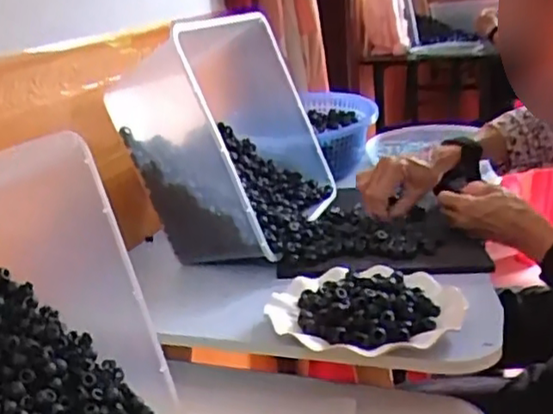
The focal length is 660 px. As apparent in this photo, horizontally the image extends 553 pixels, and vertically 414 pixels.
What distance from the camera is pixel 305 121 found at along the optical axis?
3.581 feet

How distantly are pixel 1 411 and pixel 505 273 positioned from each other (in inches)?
75.03

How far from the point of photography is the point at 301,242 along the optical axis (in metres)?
0.830

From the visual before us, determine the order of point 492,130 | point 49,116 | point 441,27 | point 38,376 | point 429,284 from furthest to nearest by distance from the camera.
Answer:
point 441,27 → point 492,130 → point 49,116 → point 429,284 → point 38,376

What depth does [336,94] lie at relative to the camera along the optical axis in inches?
49.36

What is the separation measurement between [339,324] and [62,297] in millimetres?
271

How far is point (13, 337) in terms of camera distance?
0.566 m

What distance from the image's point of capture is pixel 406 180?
89.7cm

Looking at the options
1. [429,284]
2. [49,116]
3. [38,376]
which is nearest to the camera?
[38,376]

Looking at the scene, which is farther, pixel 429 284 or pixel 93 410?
pixel 429 284

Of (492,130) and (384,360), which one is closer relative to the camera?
(384,360)

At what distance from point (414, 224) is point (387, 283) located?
0.206 meters

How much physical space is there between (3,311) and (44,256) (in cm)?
6.3

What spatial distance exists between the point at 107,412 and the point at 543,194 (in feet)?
6.365

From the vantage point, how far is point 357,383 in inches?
26.77

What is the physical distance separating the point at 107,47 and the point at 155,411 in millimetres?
465

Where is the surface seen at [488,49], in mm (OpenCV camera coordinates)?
(587, -437, 1865)

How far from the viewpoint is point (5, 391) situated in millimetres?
532

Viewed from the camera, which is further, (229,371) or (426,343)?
(229,371)

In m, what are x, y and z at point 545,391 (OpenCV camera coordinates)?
(0.316, 0.217, 0.795)

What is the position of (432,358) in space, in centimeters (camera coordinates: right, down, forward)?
(13.6, 13.3, 58.7)

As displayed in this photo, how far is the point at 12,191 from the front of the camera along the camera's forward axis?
573 mm

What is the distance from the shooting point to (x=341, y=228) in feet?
2.907
